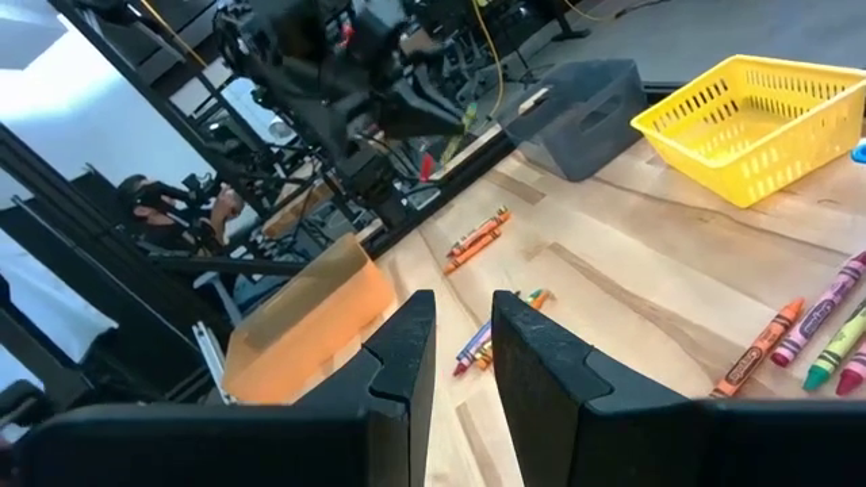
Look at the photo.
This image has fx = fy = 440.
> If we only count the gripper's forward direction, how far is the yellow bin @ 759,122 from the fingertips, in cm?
32.3cm
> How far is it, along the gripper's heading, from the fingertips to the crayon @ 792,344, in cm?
11.6cm
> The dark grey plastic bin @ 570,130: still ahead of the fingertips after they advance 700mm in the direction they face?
Nope
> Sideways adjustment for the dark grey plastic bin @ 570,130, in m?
Right 0.143m
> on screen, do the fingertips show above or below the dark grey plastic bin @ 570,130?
Below
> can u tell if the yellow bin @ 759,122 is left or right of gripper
Right
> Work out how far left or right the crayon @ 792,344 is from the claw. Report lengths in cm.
Right 19.2cm
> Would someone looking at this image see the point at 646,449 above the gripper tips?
Nope
